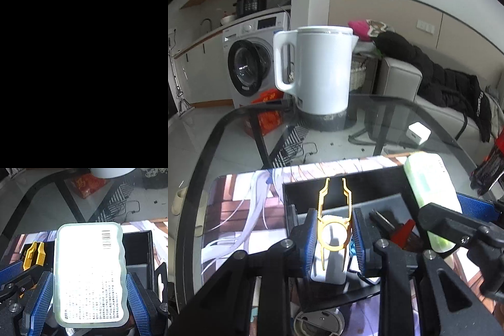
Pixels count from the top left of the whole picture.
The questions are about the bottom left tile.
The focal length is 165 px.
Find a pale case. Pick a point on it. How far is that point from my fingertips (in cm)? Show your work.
Where the fingertips would meet: pixel (91, 280), depth: about 12.9 cm
Pale case: pixel (91, 274), depth: about 11.0 cm
Ahead = object depth - fingertip depth = 11.0 - 12.9 = -1.9 cm
Right of the fingertips: about 0.0 cm
Down from the fingertips: about -1.0 cm
Distance = sqrt(ahead^2 + right^2 + down^2) = sqrt((-1.9)^2 + 0.0^2 + (-1.0)^2) = 2.1 cm
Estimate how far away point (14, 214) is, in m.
0.479
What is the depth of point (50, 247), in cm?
19.2
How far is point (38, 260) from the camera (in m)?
0.179
